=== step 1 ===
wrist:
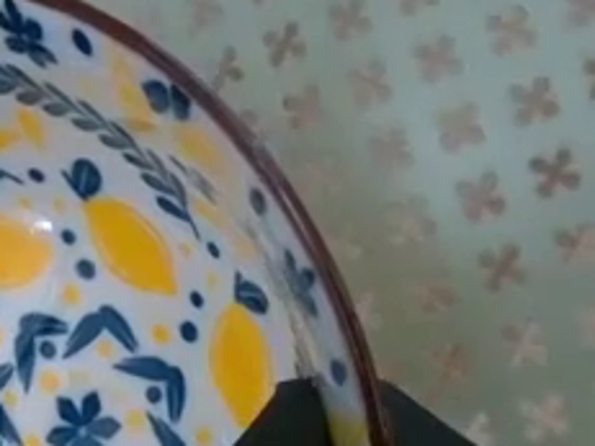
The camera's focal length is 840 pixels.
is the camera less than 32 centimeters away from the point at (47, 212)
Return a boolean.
True
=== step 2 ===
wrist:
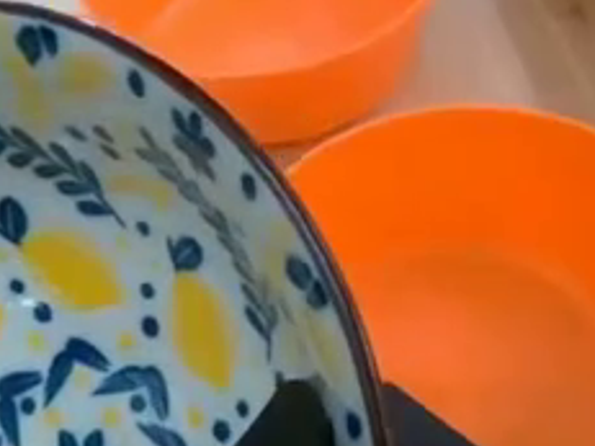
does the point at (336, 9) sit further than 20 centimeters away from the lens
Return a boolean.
True
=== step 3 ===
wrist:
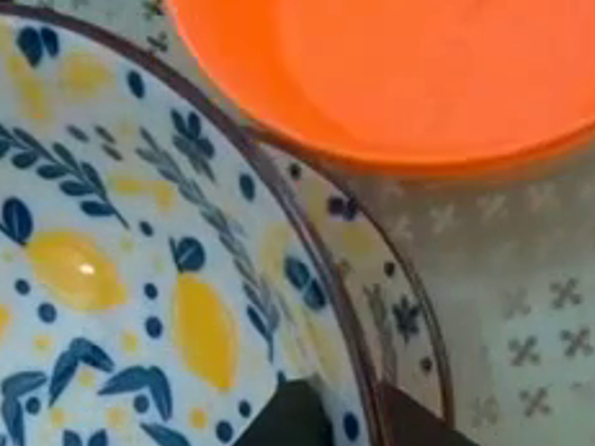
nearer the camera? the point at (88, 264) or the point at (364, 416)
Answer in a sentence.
Depth-wise, of the point at (88, 264) and the point at (364, 416), the nearer is the point at (364, 416).
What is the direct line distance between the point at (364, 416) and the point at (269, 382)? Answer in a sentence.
The real-world distance between the point at (364, 416) and the point at (269, 382) is approximately 3.6 centimeters.
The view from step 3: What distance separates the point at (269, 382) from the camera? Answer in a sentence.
The point at (269, 382) is at a depth of 11.7 centimeters.
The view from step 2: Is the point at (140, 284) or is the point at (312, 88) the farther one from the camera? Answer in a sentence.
Of the point at (140, 284) and the point at (312, 88), the camera is farther from the point at (312, 88).
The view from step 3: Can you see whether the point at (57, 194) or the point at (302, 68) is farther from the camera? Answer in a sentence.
Comparing the point at (57, 194) with the point at (302, 68), the object at greater depth is the point at (302, 68).
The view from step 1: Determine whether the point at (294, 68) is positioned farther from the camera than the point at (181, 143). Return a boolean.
True
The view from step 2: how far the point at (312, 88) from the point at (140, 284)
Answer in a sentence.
The real-world distance between the point at (312, 88) and the point at (140, 284) is approximately 13.3 centimeters.
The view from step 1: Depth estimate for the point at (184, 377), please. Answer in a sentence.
The range from the camera to the point at (184, 377) is 12.0 centimeters.
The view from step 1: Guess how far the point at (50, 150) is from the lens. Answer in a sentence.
In camera coordinates, the point at (50, 150) has a depth of 12.0 centimeters.
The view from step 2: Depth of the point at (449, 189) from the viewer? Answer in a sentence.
From the lens, the point at (449, 189) is about 23.3 centimeters away.
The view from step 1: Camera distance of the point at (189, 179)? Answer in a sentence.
The camera sees the point at (189, 179) at a depth of 10.5 centimeters.
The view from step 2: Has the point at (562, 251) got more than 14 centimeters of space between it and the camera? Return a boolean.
True
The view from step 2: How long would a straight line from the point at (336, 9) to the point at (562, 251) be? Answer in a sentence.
A straight line from the point at (336, 9) to the point at (562, 251) would be 13.0 centimeters long.
